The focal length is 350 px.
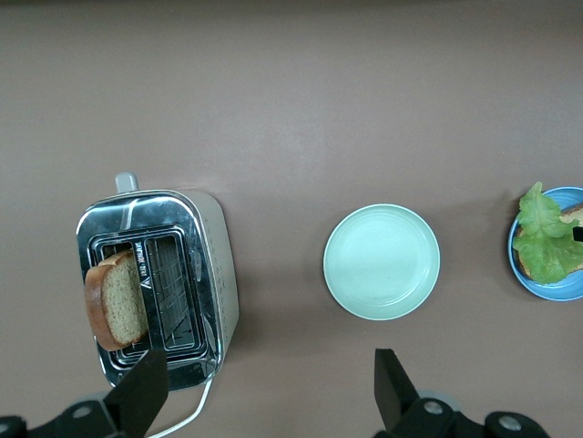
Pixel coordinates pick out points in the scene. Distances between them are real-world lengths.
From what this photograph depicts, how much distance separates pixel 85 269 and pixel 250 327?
292mm

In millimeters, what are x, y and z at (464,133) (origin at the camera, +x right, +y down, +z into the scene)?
(291, -153, 602)

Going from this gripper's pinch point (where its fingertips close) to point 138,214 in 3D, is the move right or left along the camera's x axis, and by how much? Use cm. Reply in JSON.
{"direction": "left", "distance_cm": 17.2}

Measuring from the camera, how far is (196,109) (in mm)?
582

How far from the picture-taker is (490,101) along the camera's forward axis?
1.966ft

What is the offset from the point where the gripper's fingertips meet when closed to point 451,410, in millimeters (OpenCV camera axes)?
(56, -8, -62)

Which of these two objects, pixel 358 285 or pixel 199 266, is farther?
pixel 358 285

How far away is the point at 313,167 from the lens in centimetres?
59.7

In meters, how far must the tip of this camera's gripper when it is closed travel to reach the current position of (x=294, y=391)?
0.522

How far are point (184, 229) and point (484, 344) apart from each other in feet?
1.846

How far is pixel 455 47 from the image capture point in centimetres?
58.9

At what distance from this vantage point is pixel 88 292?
1.221ft

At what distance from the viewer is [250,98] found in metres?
0.584

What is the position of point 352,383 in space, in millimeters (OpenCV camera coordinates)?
(105, 288, 631)

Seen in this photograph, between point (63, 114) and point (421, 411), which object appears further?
point (63, 114)

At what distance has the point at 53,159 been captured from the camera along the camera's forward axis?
58.0 cm

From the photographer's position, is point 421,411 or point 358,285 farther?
point 358,285

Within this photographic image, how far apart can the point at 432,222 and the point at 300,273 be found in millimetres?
246

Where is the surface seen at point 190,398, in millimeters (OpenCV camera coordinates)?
(-184, 311, 622)

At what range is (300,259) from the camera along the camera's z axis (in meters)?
0.609

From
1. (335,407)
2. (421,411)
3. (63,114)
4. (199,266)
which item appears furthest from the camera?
(335,407)

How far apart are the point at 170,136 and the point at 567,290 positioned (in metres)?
0.738

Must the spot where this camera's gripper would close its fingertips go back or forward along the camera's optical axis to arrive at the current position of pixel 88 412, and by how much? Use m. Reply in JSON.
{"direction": "back", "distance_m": 0.061}

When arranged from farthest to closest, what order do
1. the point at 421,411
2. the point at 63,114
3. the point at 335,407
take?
the point at 335,407
the point at 63,114
the point at 421,411

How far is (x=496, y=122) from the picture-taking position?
0.603 meters

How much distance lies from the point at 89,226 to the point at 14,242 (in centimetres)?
29.3

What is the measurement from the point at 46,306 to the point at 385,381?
0.662 metres
